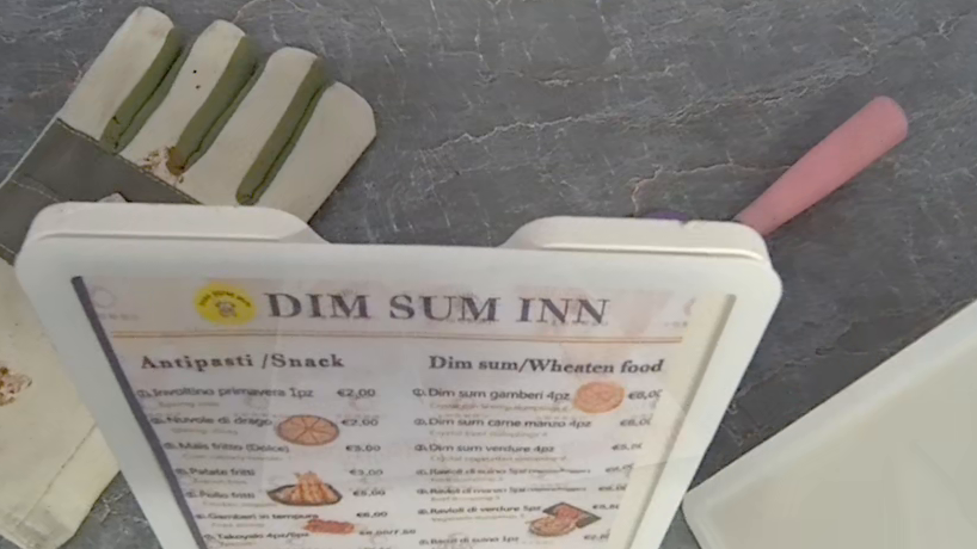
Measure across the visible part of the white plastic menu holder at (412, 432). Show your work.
Real size ≈ 16.6 cm
Edges: (98, 422), (708, 440)
Apparent size = sqrt((708 - 98)^2 + (440 - 422)^2) = 610 px
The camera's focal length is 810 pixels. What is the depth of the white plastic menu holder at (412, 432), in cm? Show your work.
Distance = focal length * real size / apparent size = 810 * 16.6 / 610 = 22.0 cm
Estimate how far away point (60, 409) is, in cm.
36.1
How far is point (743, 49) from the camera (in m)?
0.48
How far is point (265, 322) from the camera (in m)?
0.19
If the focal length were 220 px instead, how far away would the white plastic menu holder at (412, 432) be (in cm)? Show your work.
Distance = focal length * real size / apparent size = 220 * 16.6 / 610 = 6.0 cm
